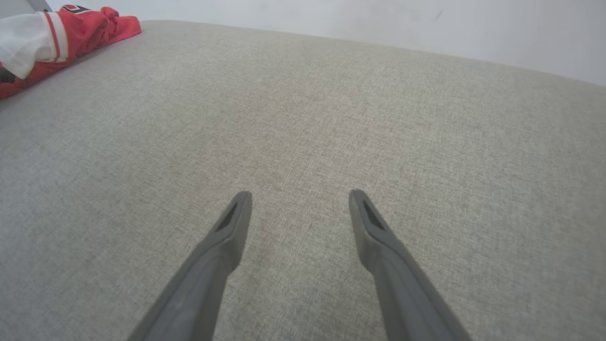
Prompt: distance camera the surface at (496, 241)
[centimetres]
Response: 11.1

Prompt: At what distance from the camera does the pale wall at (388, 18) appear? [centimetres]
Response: 41.9

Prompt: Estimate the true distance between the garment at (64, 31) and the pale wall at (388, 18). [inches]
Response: 18.1

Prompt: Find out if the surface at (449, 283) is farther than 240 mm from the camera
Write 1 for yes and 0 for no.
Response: 0

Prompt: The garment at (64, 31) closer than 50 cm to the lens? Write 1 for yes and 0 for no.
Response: 1

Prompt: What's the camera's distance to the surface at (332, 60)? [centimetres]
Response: 25.6

